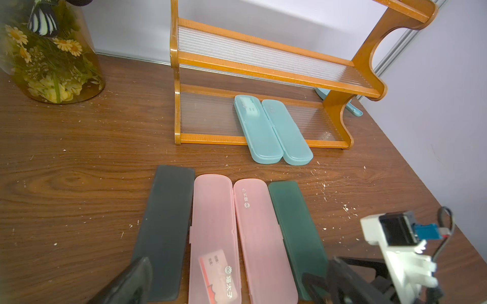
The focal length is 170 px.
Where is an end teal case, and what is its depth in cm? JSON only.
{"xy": [298, 154], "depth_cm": 39.7}
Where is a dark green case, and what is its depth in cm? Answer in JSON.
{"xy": [307, 254], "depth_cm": 29.3}
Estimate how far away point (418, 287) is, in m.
0.190
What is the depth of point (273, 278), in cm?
26.5
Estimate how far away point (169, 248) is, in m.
0.242
